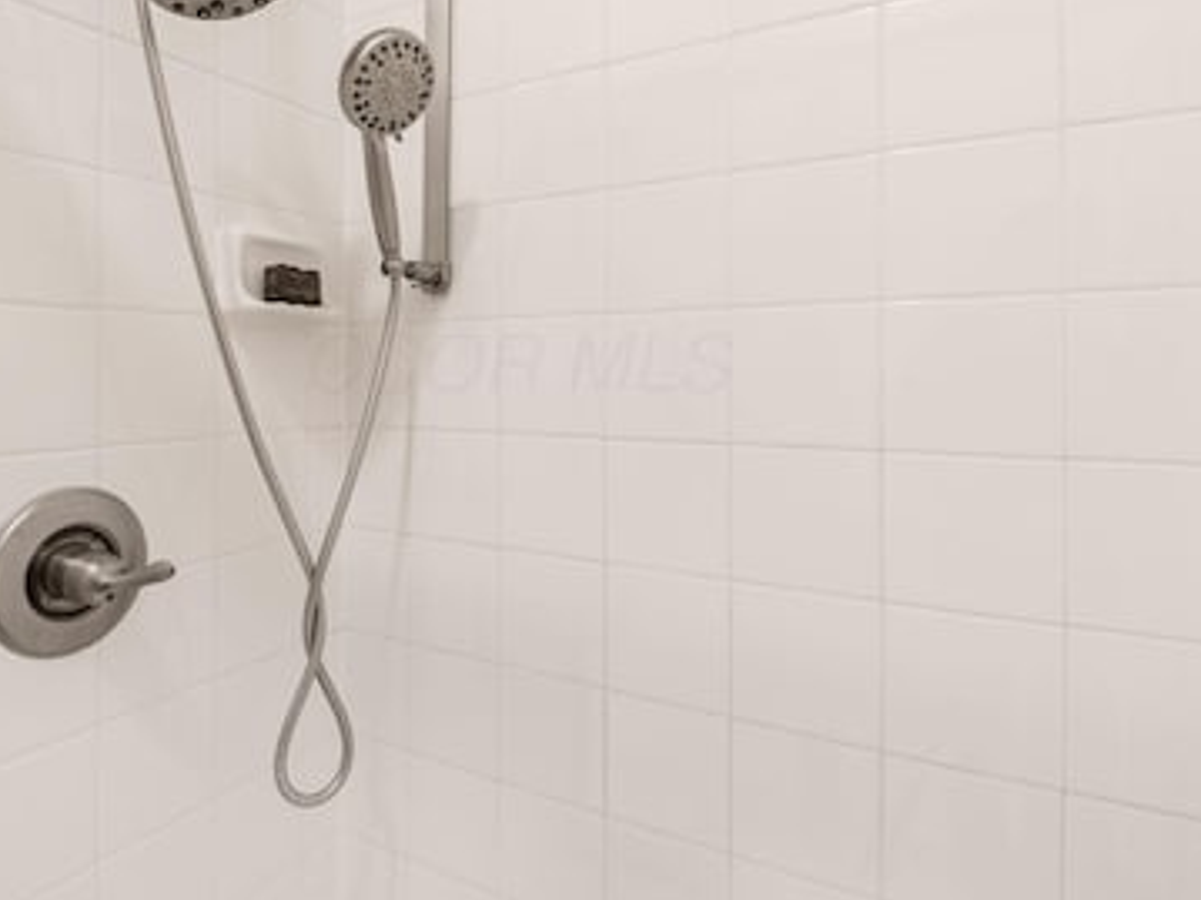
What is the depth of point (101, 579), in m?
0.74
